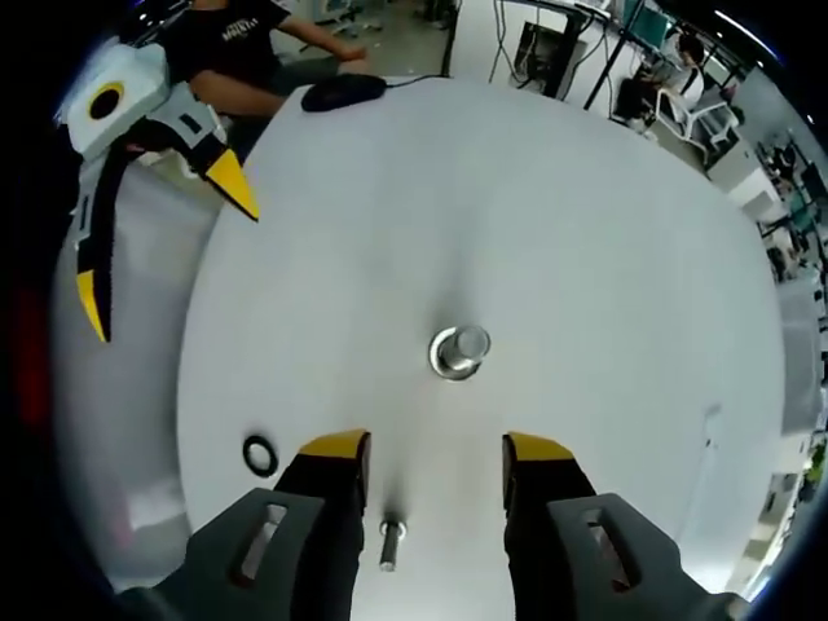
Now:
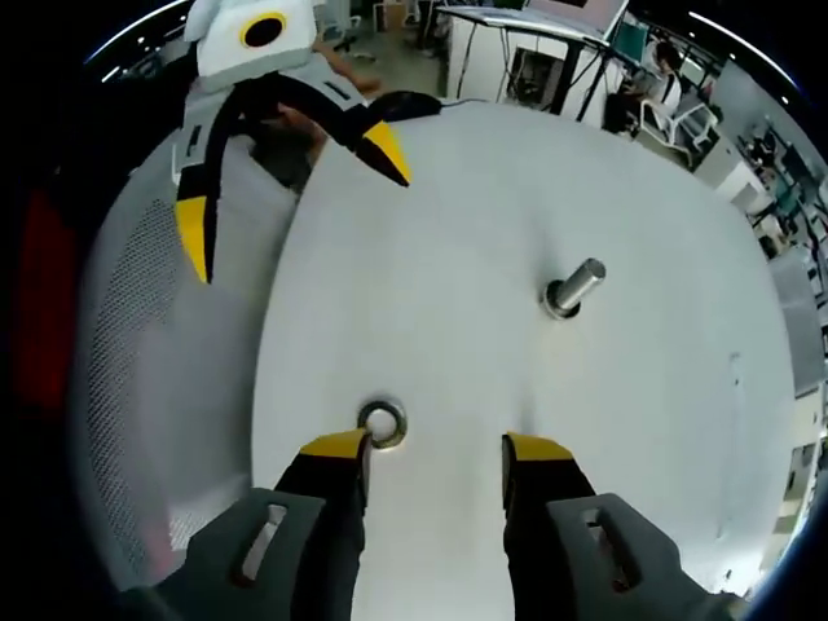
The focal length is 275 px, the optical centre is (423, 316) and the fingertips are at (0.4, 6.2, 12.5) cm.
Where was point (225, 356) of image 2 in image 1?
[153, 371]
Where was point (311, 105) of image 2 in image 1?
[173, 141]
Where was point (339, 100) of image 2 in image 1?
[189, 135]
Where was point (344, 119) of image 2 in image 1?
[194, 156]
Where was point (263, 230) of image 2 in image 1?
[182, 249]
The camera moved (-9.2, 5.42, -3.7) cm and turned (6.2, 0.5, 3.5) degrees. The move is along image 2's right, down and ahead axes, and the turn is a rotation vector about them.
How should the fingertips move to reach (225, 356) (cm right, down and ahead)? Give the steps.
Same point in image 1: (153, 371)
Lens distortion: too large to triangulate
Depth by eye ≈ 19.3 cm
Right of the camera ≈ -17.3 cm
Down from the camera ≈ 3.5 cm
From the fingertips = (right, down, depth) − fingertips = (-17.3, 3.5, 19.3) − (0.4, 6.2, 12.5) = (-17.7, -2.7, 6.8) cm
Would the fingertips close on that exact spot? no
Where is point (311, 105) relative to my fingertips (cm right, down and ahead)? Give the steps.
Same point in image 1: (173, 141)
Lens distortion: too large to triangulate
Depth by eye ≈ 13.7 cm
Right of the camera ≈ -7.8 cm
Down from the camera ≈ -14.6 cm
From the fingertips = (right, down, depth) − fingertips = (-7.8, -14.6, 13.7) − (0.4, 6.2, 12.5) = (-8.2, -20.8, 1.2) cm
Would the fingertips close on that exact spot? no
